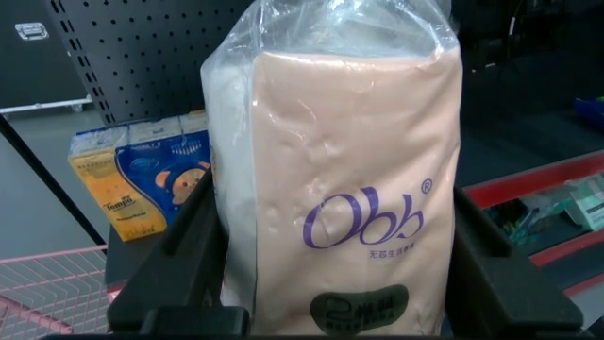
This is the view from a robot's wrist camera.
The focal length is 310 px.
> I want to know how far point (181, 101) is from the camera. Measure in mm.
559 mm
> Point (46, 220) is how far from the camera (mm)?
1577 mm
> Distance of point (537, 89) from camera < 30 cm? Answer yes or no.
no
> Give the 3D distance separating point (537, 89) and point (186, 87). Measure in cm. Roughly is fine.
83 cm
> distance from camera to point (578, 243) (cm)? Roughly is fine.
92 cm
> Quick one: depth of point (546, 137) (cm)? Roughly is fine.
61 cm
